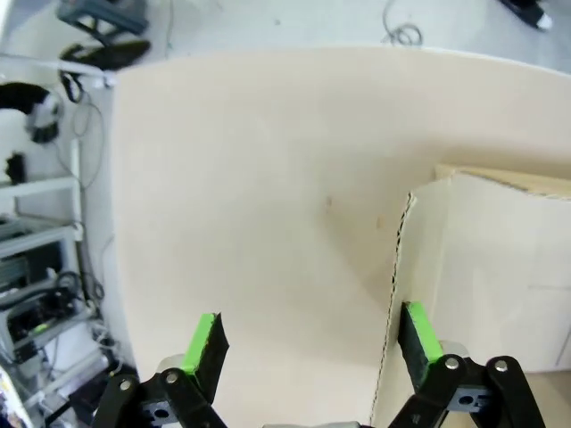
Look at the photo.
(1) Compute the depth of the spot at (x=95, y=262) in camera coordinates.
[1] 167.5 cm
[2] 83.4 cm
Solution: 1
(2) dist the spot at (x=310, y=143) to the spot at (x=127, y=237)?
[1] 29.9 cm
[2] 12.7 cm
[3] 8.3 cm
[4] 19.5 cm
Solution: 1
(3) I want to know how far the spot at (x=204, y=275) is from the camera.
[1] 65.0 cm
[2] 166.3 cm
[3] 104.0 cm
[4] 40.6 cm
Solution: 4
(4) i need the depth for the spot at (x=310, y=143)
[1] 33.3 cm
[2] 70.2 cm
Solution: 1
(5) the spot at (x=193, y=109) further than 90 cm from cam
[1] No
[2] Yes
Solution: 1
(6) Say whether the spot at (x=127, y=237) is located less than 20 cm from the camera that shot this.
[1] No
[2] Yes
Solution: 1
